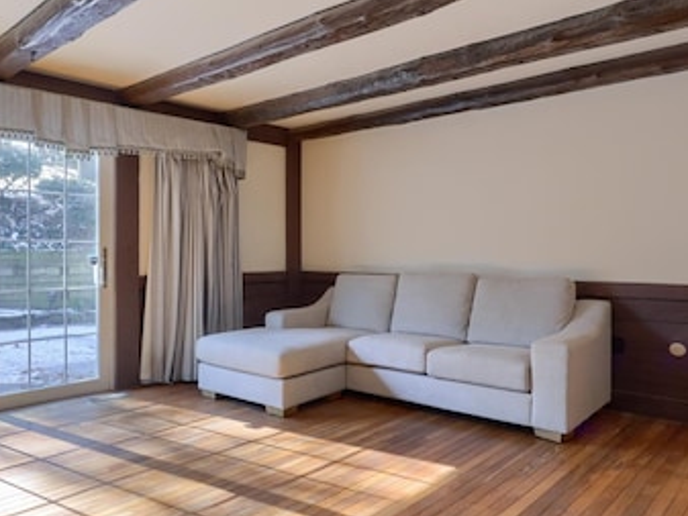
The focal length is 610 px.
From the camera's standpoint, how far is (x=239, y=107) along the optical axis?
17.0ft

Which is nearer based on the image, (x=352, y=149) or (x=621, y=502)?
(x=621, y=502)

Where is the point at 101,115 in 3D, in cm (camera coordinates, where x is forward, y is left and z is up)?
(420, 176, 104)

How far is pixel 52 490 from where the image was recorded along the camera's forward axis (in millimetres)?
2597

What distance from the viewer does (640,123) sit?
14.2 feet

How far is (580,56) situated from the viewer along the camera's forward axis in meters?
4.13

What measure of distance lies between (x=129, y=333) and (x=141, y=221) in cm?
88

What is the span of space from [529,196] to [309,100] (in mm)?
1781

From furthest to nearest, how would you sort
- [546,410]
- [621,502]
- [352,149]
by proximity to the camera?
[352,149]
[546,410]
[621,502]

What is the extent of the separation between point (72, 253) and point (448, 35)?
290cm

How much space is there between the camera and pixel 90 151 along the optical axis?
414 cm

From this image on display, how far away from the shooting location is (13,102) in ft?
12.1

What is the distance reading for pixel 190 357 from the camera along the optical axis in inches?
192

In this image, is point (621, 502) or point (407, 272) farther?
point (407, 272)

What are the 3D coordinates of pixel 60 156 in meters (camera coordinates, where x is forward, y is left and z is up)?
(4.11, 2.03, 0.73)

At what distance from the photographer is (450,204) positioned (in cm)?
508

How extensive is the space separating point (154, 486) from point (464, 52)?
9.96 ft

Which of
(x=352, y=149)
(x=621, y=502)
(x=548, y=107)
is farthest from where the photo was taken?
(x=352, y=149)

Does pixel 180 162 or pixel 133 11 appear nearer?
pixel 133 11

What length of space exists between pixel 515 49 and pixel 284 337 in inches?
93.4

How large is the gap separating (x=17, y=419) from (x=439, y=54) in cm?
355

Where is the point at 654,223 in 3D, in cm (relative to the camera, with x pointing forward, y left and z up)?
(432, -194, 23)

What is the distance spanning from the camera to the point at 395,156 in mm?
5359
